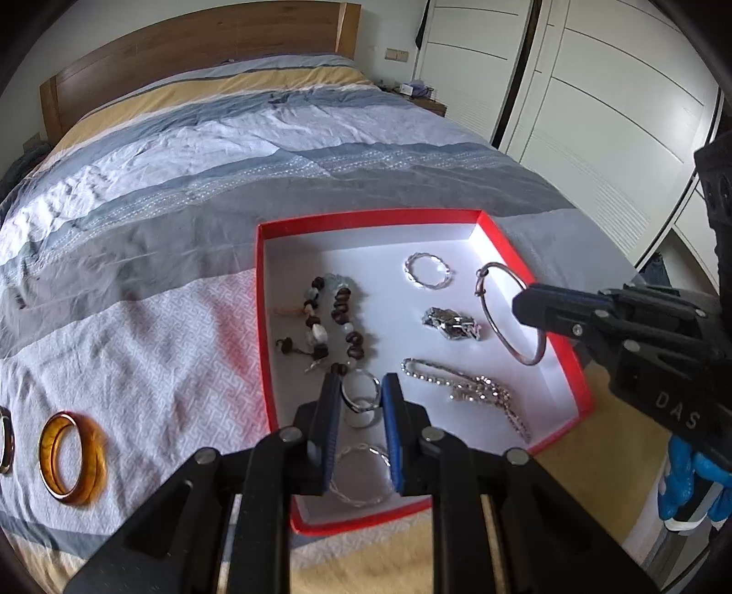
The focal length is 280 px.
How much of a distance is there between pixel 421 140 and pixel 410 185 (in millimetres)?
255

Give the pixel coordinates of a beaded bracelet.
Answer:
(337, 320)

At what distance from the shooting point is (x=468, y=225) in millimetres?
252

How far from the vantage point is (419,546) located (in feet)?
0.370

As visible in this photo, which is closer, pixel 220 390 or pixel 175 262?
pixel 220 390

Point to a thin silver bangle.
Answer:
[508, 315]

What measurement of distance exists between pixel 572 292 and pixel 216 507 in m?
0.159

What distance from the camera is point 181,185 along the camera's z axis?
12.15 inches

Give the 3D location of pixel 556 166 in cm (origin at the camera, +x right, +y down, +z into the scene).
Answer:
(86.6, -63.4, 91.6)

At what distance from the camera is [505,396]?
0.176 metres

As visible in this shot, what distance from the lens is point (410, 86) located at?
1290 mm

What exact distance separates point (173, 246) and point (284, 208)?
12.4 centimetres

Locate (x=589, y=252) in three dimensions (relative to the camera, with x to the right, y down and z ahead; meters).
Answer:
(0.353, -0.086, 0.325)

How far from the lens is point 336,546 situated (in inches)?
4.39

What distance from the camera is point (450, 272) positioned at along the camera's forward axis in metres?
0.236

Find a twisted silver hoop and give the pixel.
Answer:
(427, 271)

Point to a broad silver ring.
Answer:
(361,395)

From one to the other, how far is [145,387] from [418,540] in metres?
0.200

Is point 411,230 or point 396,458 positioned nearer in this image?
point 396,458

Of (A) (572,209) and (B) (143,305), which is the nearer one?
(B) (143,305)

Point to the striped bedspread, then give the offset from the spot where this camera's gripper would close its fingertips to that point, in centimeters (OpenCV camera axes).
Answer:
(183,192), offset (-23.7, -18.8, 16.5)

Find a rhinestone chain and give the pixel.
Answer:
(475, 387)

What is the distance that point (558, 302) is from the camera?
0.106 m
